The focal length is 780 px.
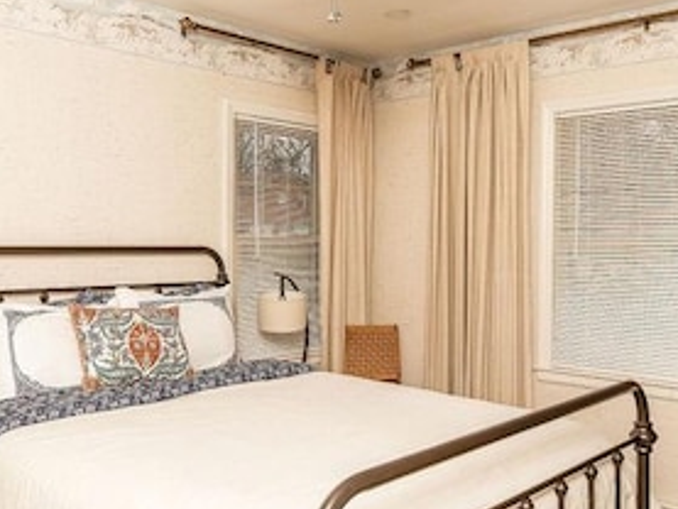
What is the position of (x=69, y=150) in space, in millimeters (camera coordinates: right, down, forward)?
(-1228, -469, 3573)

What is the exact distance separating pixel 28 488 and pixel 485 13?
3.11 m

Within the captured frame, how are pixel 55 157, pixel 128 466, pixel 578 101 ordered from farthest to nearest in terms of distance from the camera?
pixel 578 101 → pixel 55 157 → pixel 128 466

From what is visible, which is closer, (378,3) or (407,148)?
(378,3)

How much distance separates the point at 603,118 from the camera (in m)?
4.13

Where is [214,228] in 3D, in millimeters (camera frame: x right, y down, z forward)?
(-670, -132, 4190)

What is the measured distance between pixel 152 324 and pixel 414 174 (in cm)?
220

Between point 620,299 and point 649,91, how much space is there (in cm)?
105

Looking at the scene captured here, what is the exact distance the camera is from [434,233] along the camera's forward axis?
4.55 meters

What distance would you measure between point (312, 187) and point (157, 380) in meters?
1.97

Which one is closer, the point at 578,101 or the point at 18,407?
the point at 18,407

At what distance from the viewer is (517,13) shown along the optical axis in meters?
4.03

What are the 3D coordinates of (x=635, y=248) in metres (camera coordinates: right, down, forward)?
(1.51, -0.03, 4.01)

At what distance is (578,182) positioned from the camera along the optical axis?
13.8 ft

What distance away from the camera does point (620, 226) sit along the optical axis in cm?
405

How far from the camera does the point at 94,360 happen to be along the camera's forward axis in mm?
2961

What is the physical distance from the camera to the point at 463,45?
4.60m

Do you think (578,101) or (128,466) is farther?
(578,101)

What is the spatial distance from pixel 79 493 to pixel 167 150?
2329 millimetres

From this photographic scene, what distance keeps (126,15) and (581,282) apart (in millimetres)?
2677

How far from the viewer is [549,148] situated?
4.29 meters

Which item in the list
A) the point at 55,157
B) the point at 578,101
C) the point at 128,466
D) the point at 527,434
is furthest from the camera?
the point at 578,101

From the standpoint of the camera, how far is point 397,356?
4.50 meters
